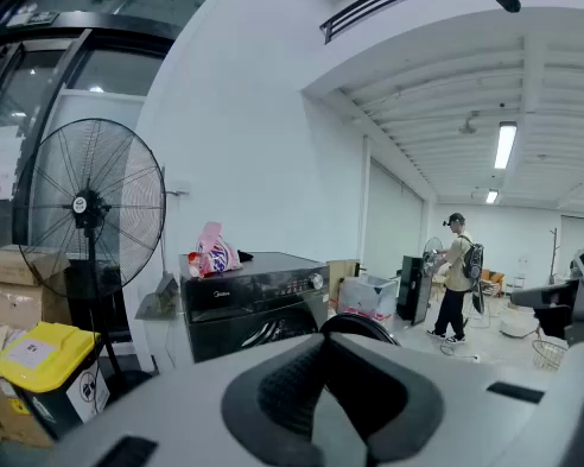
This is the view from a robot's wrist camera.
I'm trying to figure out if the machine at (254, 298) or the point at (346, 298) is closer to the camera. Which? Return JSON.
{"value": "machine at (254, 298)"}
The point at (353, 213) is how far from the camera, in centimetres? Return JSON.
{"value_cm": 214}
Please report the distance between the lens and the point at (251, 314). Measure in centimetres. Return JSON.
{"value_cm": 57}
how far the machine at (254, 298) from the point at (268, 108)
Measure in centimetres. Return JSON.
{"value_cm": 151}
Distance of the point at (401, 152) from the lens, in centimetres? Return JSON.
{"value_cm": 283}
